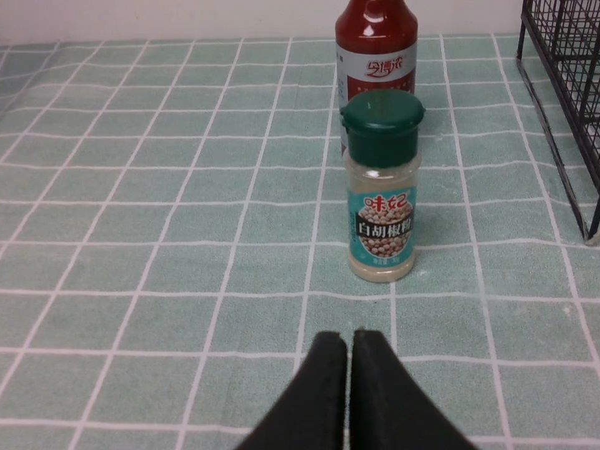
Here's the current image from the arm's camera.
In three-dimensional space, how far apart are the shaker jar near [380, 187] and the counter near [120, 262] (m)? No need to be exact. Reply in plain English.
distance from the shaker jar near [380, 187] to the counter near [120, 262] is roughly 0.17 m
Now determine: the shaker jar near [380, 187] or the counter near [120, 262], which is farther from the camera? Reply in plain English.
Of the shaker jar near [380, 187] and the counter near [120, 262], the one with the larger depth is the counter.
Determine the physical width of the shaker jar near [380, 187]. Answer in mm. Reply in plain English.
The physical width of the shaker jar near [380, 187] comes out to 33 mm.
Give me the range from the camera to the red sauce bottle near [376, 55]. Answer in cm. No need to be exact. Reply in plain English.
The distance between the lens and the red sauce bottle near [376, 55] is 33 cm.
